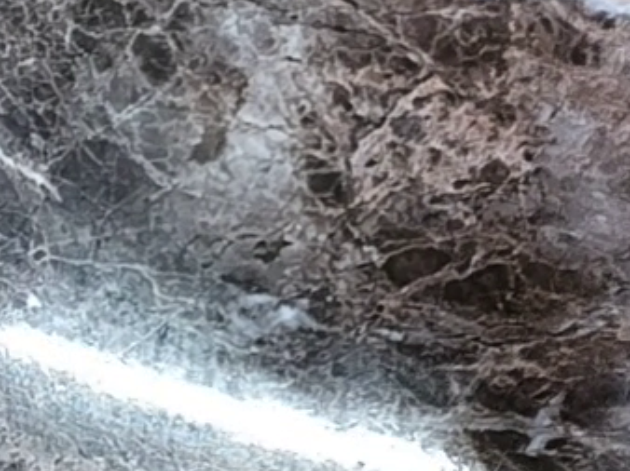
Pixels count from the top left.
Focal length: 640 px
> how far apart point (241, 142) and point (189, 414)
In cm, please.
5.8 centimeters
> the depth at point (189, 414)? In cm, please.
13.0 centimeters
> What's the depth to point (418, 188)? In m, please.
0.109 meters
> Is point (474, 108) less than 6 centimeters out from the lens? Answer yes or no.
no
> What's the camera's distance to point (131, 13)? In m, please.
0.115 meters
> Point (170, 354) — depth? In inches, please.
5.0 inches
